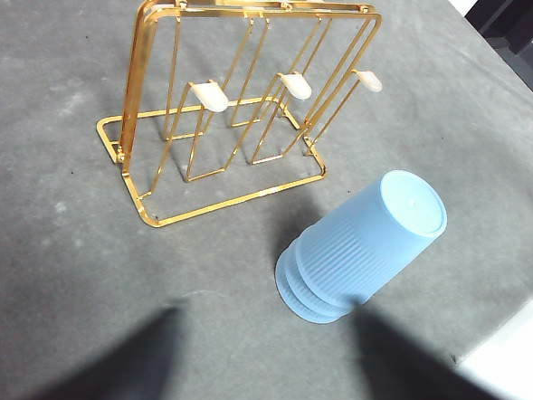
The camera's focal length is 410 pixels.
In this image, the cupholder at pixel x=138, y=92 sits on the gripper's left.
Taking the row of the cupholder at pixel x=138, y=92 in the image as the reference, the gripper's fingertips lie below it.
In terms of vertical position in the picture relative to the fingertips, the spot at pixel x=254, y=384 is further down.
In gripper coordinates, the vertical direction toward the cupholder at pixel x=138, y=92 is up.
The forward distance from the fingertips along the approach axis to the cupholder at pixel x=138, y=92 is 22.0 centimeters.
